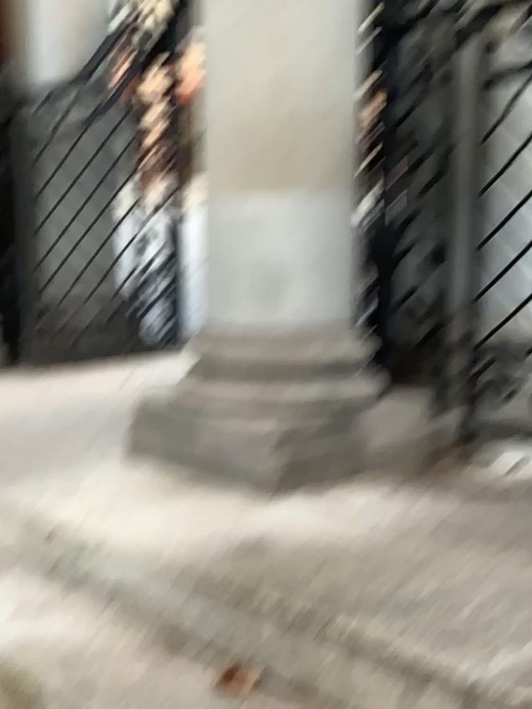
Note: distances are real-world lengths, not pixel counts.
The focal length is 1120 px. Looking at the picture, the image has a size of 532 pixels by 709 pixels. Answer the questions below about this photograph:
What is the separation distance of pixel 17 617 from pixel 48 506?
44 cm

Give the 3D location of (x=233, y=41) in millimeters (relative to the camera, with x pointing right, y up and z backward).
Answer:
(-76, 708, -2627)

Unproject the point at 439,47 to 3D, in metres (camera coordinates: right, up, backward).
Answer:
(0.45, 0.80, -3.05)

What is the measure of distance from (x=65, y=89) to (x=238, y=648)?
132 inches

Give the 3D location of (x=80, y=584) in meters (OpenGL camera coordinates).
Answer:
(-0.38, -0.48, -2.28)

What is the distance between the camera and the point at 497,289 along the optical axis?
2790 millimetres

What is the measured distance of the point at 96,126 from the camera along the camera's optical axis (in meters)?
4.80

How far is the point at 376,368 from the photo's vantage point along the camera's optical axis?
3.01 m

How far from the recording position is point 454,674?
5.27ft

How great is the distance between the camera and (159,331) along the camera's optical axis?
192 inches

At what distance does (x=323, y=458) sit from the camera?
8.77ft

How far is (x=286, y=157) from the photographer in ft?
8.64

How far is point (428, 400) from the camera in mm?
3048

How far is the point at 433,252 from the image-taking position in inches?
123
